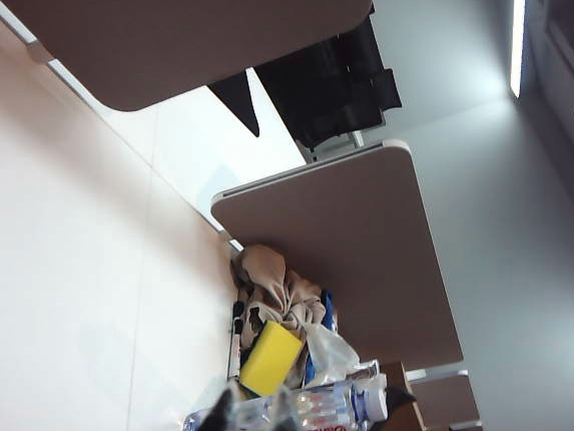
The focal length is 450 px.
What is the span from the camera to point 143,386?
1.609ft

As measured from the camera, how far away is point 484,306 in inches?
185.32

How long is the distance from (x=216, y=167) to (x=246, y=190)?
19.9 centimetres

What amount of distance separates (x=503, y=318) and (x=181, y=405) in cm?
475.2

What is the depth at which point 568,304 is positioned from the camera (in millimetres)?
4463

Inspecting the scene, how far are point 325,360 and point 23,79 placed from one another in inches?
23.25

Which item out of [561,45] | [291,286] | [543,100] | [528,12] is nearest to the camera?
[291,286]

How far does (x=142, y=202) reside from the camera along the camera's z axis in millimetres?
595

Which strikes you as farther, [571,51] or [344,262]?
[571,51]

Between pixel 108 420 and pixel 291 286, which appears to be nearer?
pixel 108 420

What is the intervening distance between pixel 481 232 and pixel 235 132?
4.652 meters

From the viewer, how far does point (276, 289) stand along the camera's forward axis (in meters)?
0.765

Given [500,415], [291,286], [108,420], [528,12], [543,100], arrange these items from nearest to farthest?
[108,420] < [291,286] < [500,415] < [528,12] < [543,100]

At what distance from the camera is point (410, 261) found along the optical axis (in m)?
0.906

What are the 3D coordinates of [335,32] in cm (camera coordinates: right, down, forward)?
(5.0, -19.1, 48.0)

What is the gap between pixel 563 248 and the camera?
15.524ft

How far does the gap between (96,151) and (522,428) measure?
15.723ft

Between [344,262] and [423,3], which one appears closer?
[344,262]

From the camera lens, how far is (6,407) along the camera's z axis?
339 millimetres

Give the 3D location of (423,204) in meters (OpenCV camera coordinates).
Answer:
(0.227, -0.018, 0.755)

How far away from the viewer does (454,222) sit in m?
5.236

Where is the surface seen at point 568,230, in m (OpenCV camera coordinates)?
(3.011, 0.156, 4.822)

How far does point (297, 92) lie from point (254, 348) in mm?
1934
